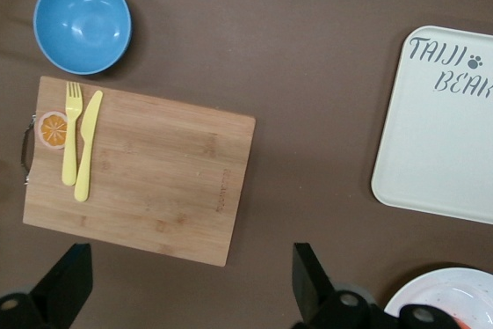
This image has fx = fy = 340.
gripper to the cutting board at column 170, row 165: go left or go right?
left
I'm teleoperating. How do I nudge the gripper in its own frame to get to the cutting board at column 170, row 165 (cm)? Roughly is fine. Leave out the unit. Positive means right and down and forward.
-6, 4, 35
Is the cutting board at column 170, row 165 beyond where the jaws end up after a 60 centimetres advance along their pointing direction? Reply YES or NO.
NO.
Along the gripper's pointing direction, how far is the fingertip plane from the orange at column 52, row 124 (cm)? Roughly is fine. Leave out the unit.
36
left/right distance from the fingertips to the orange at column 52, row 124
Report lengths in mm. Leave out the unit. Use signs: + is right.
-239
